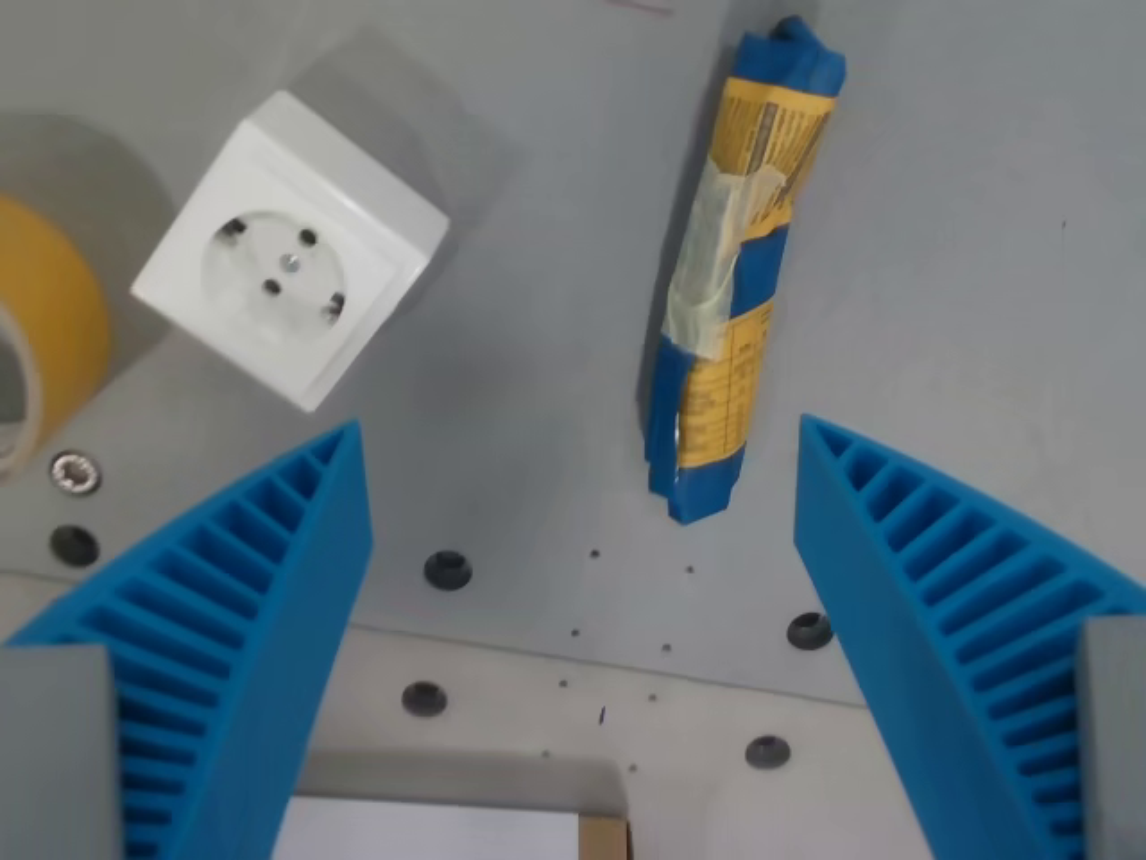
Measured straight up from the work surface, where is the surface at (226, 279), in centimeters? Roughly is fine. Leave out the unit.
4
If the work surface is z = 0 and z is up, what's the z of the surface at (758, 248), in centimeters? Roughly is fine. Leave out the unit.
2
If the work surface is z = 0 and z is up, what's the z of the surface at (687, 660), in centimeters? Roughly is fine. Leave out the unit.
0
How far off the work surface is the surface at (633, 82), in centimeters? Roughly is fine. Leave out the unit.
0
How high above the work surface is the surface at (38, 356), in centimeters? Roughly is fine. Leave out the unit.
5
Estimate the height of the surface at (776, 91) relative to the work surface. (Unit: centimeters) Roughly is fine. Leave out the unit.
3
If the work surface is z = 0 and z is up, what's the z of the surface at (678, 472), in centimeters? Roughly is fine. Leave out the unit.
4
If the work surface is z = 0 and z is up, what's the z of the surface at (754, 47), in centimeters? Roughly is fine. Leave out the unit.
2
